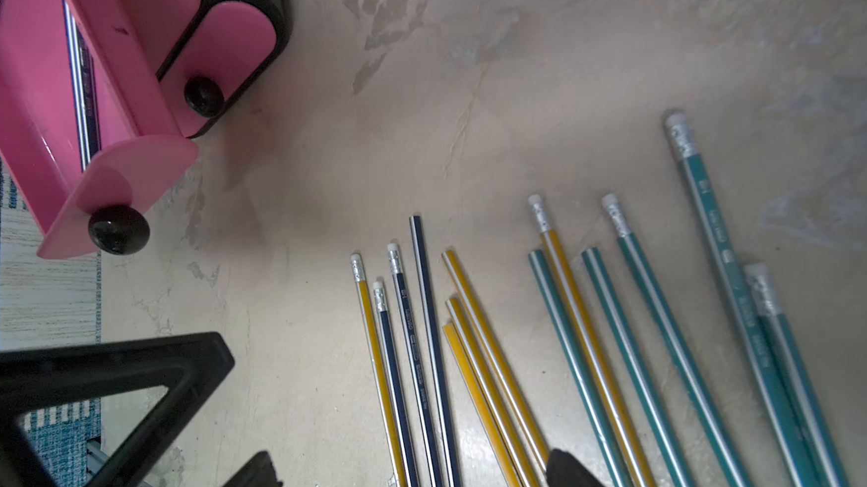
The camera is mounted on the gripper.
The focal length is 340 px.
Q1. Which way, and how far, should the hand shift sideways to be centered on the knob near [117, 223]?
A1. left by 18.6 cm

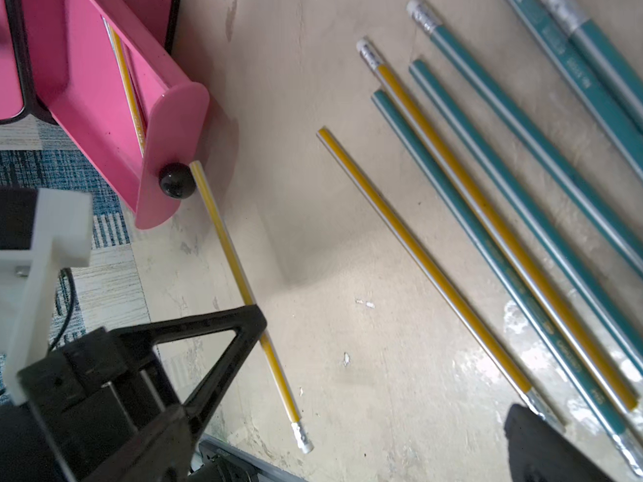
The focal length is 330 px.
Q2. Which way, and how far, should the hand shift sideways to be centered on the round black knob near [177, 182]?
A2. left by 15.2 cm

